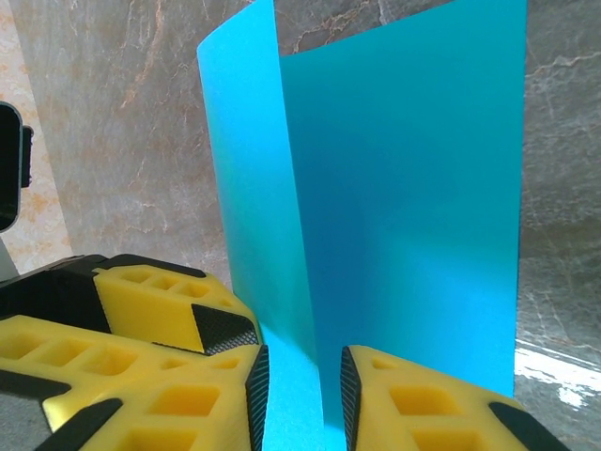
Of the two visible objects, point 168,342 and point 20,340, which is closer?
point 20,340

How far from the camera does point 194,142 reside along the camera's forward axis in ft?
0.709

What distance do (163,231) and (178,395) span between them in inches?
8.99

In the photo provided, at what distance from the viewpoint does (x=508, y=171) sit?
0.318 feet

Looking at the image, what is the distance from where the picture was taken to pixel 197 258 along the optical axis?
0.812ft

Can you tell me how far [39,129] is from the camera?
1.878 feet

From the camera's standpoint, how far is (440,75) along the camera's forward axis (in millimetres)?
103

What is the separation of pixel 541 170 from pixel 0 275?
175 millimetres

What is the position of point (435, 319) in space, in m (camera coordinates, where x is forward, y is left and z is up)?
(0.121, -0.043, -0.032)

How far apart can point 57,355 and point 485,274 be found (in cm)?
11.7

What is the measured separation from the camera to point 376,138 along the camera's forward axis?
0.120m

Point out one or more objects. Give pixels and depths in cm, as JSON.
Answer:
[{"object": "sheet", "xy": [404, 207], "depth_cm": 11.9}]

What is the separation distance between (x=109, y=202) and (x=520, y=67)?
0.375 metres

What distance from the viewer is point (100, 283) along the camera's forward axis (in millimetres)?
128

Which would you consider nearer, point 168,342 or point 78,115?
point 168,342

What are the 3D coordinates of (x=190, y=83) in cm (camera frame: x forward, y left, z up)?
(20.5, 6.4, 7.8)

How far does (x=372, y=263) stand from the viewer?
132mm

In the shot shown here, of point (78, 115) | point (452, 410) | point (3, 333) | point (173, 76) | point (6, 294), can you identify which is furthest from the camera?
point (78, 115)
